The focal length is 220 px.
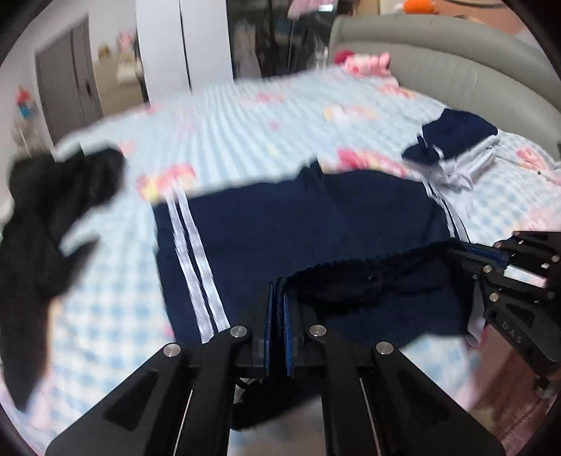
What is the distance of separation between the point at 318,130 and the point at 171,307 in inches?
18.75

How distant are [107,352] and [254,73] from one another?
2.169 meters

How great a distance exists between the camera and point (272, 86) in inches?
34.57

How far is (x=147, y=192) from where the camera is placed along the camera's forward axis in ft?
1.021

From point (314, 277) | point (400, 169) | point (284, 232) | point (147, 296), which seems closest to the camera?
point (314, 277)

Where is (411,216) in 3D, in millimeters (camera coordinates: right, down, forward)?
(166, -20, 227)

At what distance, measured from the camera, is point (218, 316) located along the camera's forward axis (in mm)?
159

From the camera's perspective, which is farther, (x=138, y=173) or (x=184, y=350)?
(x=138, y=173)

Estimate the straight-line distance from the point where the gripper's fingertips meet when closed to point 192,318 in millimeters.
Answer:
80

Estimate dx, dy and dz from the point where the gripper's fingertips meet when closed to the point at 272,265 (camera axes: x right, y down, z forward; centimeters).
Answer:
(-0.2, -0.5, 6.2)

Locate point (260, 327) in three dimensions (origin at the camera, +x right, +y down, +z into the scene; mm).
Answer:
(-6, 36, 77)

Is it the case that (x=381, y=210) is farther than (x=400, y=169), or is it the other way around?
(x=400, y=169)

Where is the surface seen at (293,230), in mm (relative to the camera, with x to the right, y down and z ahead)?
(18, -3, 223)

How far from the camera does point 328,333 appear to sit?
0.239 feet

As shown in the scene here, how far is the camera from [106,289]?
176 millimetres

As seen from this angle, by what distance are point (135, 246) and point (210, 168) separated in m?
0.189

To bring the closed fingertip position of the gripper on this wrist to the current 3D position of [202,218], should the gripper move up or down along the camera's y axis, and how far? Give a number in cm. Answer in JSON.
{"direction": "up", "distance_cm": 5.1}

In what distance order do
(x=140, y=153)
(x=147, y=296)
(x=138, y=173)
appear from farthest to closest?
(x=140, y=153), (x=138, y=173), (x=147, y=296)

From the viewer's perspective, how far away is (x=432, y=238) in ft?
0.640

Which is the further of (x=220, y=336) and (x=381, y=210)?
(x=381, y=210)

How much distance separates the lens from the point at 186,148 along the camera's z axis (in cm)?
43.8

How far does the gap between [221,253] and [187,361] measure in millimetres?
146

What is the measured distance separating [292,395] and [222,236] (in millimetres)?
162

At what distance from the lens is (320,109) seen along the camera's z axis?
0.565 meters

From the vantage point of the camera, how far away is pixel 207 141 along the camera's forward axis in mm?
451

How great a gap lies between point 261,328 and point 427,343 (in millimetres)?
146

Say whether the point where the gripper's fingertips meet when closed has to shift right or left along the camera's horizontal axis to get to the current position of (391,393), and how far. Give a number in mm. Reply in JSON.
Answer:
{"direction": "right", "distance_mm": 33}
